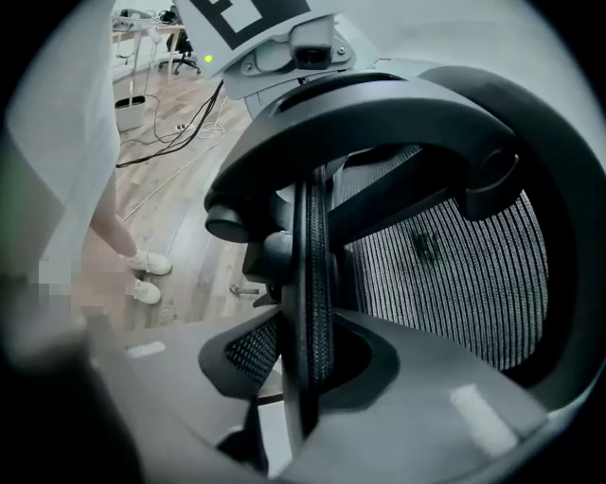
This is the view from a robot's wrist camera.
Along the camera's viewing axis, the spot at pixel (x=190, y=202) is 0.818 meters out.
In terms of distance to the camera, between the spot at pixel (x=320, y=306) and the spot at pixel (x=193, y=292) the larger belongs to the spot at pixel (x=193, y=292).
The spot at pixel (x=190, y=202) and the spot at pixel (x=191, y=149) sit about 0.543 meters from each other.
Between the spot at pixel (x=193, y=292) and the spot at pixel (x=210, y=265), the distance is 0.194 meters.
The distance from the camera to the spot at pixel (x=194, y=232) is 0.787 meters.
